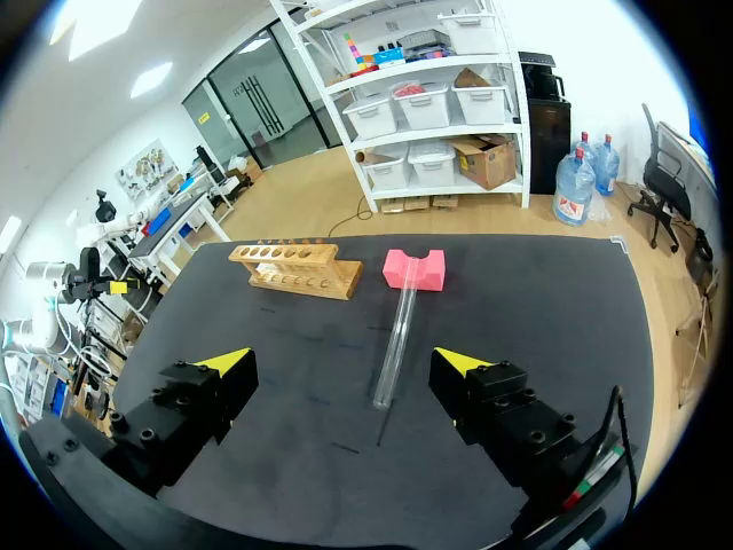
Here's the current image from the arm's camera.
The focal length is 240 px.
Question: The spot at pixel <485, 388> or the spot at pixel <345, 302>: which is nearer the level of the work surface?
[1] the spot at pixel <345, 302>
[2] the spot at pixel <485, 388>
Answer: 1

